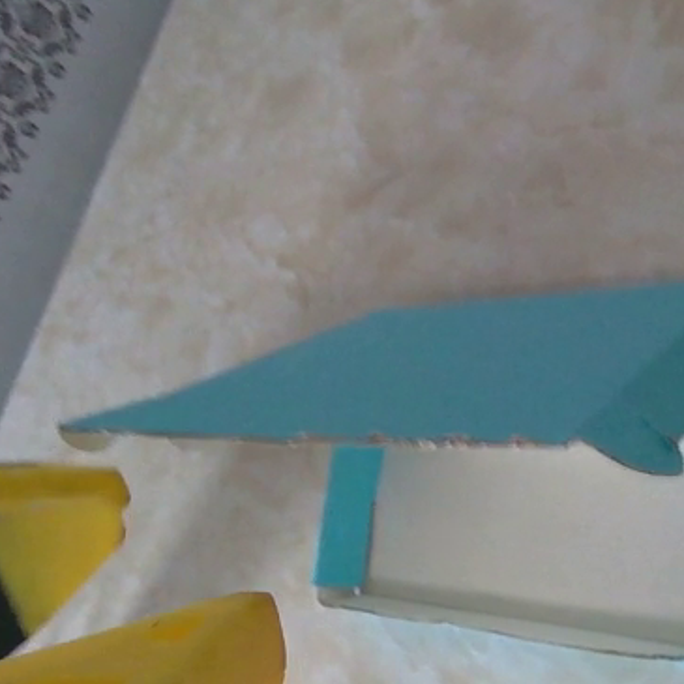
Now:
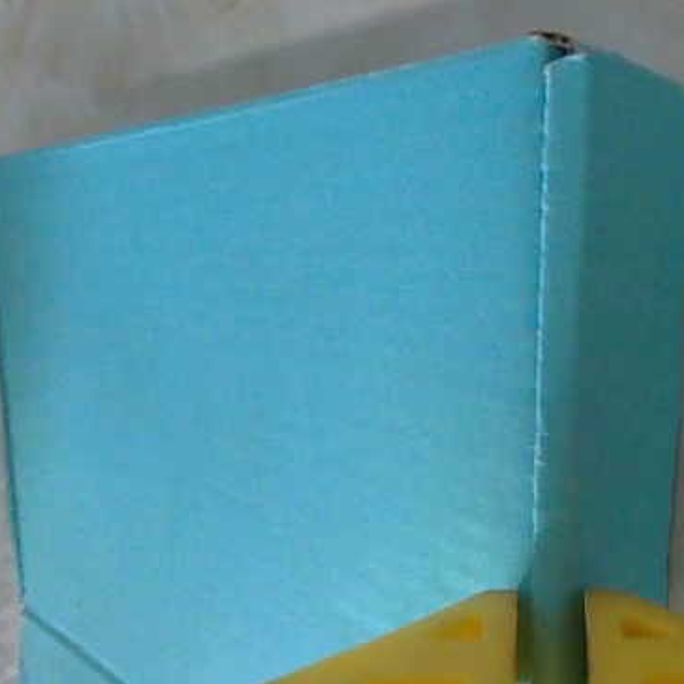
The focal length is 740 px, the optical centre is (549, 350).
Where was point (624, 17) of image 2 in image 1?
out of view
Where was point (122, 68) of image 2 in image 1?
[469, 220]
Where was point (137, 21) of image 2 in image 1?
[490, 201]
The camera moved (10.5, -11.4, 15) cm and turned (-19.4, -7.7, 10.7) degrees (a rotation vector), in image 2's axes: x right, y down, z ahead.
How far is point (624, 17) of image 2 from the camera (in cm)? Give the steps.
Same point in image 1: out of view, so can't triangulate
Estimated depth ~ 10.6 cm
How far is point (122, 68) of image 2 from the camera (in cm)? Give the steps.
Same point in image 1: (469, 220)
Lens distortion: small
With the camera's turn undone = (469, 220) rotated by (19.4, 7.7, -10.7) degrees = (515, -52)
Shift in x = 515 - 122 = 393 px
Pixels from centre = 515 - 549 = -34 px
Depth = (focal length * move right - pixels from centre * move ahead) / shift = (740 * 10.5 - (-34) * 15) / 393 = (7770 - (-510)) / 393 = 8280 / 393 = 21.1 cm
